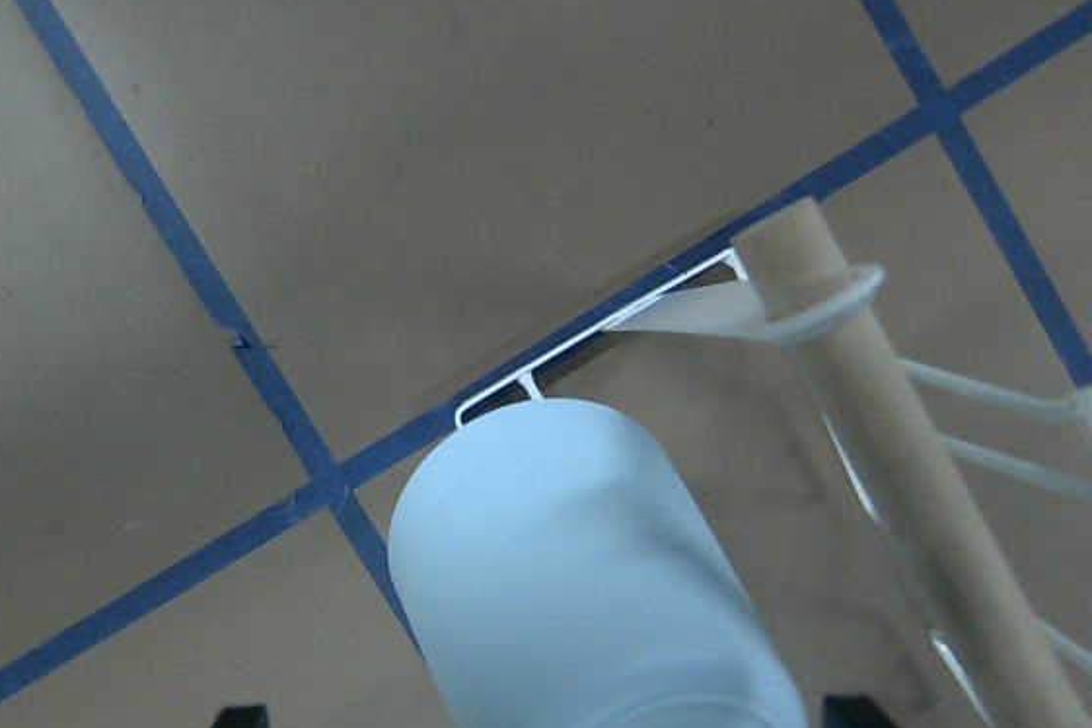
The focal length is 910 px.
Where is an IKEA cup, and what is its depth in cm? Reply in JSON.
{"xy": [618, 691], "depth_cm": 14.8}
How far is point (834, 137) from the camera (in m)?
0.298
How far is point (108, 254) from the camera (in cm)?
29.9
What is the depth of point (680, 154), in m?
0.298
